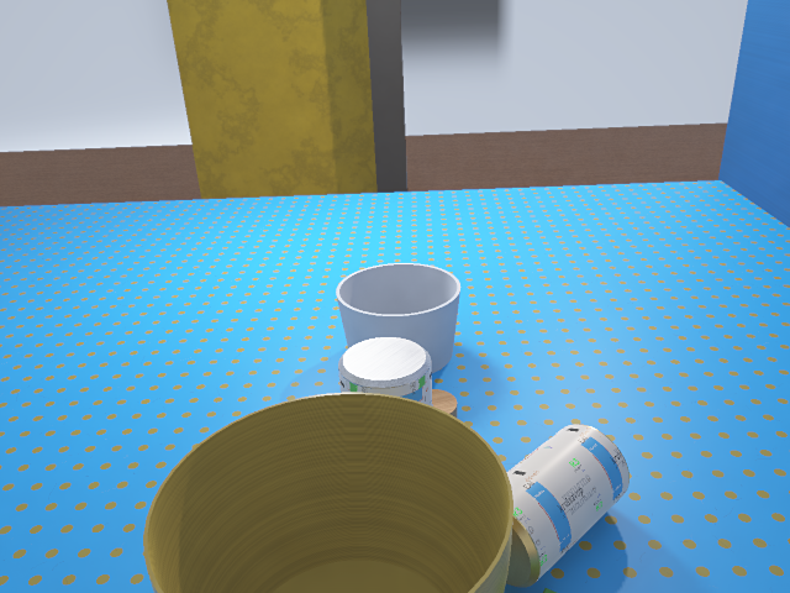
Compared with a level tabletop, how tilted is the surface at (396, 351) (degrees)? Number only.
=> 0
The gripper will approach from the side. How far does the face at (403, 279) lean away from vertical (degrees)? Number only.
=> 6
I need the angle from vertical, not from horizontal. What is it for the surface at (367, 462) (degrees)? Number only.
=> 8
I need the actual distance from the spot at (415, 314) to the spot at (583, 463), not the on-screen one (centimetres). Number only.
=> 23.9
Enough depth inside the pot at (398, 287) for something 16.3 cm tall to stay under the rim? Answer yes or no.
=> No
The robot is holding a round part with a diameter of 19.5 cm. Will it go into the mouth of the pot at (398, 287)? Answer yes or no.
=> No
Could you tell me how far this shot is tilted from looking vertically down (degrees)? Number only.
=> 64
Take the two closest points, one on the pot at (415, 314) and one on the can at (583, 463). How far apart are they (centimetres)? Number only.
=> 18.5
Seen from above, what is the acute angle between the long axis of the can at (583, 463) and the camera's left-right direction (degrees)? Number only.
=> 44
